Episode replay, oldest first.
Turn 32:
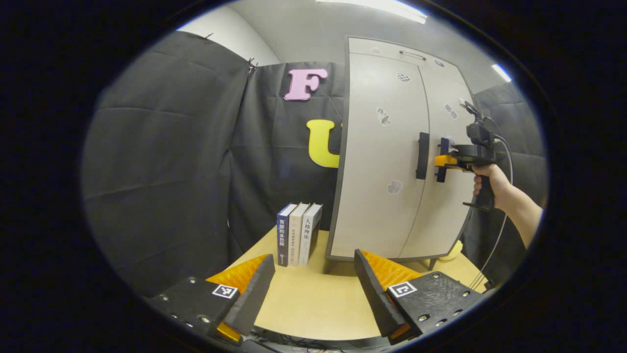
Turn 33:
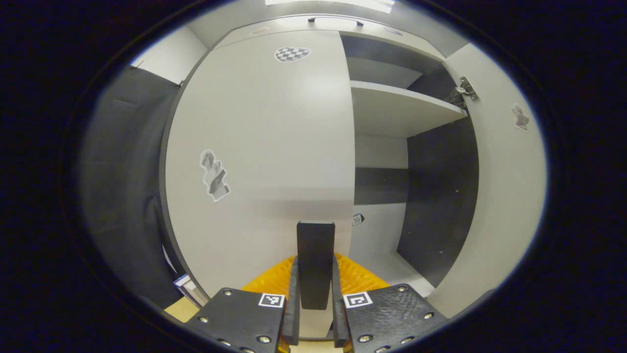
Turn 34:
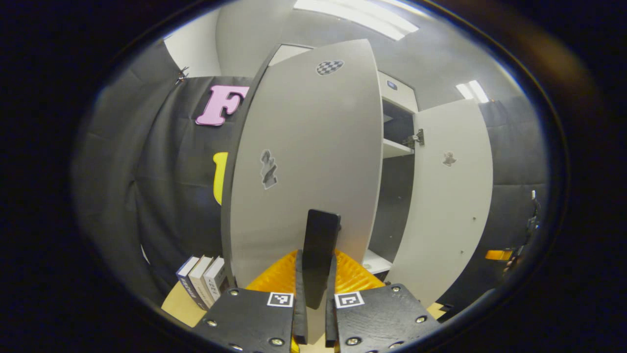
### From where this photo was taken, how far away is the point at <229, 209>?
18.8 centimetres.

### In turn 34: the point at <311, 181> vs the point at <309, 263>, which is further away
The point at <311, 181>.

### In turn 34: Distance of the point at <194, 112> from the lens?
48.3 centimetres.

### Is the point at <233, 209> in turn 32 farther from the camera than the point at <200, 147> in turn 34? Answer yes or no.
Yes.

